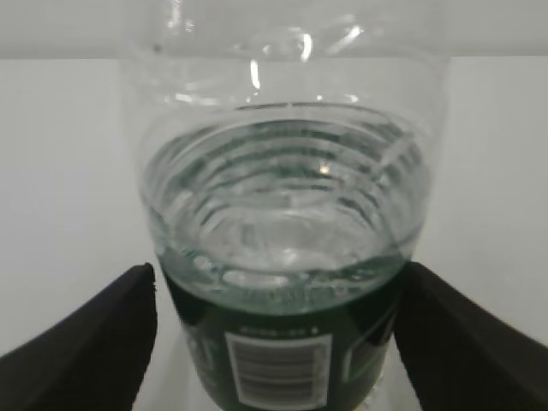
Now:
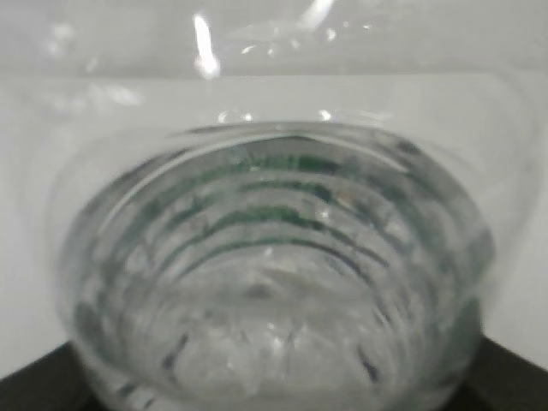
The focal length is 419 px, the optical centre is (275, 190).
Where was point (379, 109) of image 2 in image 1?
[386, 92]
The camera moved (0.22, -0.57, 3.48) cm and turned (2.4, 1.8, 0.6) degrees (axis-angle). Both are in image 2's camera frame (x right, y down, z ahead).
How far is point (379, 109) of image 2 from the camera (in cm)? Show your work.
Same point in image 1: (386, 92)
Lens distortion: small
Corrected for the turn = (386, 92) rotated by (-2.4, -1.8, -0.6) degrees = (370, 110)
Shift in x = 370 − 379 = -9 px, too small to triangulate
Estimated depth ≈ 26.3 cm
